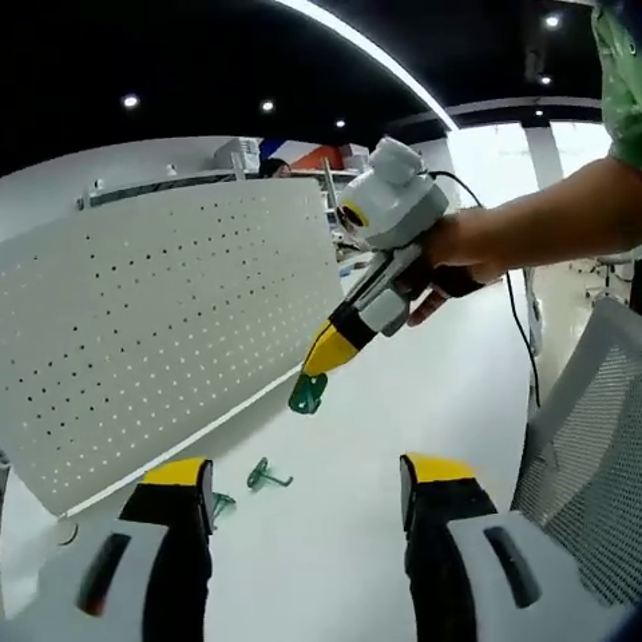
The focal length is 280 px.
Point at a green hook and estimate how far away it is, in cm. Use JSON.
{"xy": [305, 392], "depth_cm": 23.2}
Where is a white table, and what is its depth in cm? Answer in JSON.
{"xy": [401, 389], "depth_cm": 40.5}
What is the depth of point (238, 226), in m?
0.437
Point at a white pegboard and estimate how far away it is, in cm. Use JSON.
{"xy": [142, 333], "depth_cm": 33.9}
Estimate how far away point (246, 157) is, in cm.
256.9
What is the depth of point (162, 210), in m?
0.342
